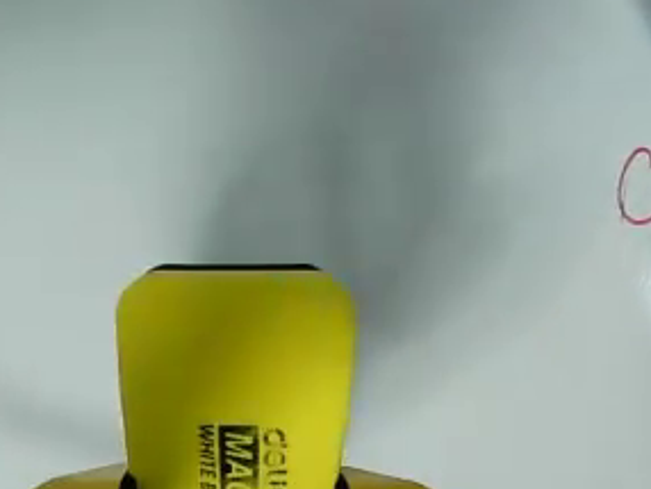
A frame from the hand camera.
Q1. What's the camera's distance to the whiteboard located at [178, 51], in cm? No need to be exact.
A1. 17

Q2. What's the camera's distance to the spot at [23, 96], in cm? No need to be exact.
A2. 16

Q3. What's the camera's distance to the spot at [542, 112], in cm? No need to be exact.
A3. 18

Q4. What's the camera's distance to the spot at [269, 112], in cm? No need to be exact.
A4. 17

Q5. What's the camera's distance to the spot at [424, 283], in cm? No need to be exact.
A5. 18

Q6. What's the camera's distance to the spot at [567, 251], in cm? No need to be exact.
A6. 18

